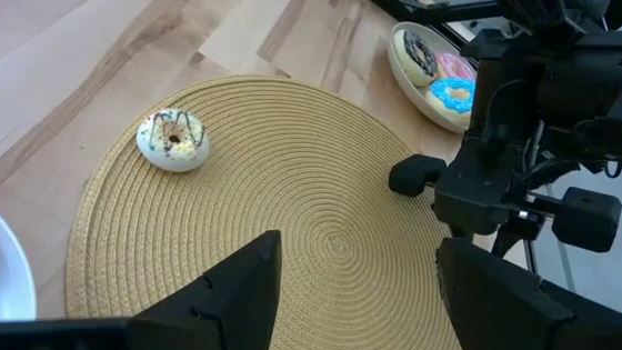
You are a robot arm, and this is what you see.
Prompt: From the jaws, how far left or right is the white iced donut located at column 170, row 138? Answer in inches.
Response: 4.8 in to the left

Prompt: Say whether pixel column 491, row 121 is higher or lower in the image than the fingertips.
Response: higher

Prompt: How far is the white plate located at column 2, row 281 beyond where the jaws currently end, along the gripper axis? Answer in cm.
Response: approximately 5.3 cm

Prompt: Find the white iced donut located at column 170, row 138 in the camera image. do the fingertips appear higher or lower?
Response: lower

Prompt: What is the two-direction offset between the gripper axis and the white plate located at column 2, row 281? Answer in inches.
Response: 6.8 in to the left / 2.0 in down

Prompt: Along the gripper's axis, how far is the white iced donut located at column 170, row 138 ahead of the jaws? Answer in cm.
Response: approximately 15.0 cm

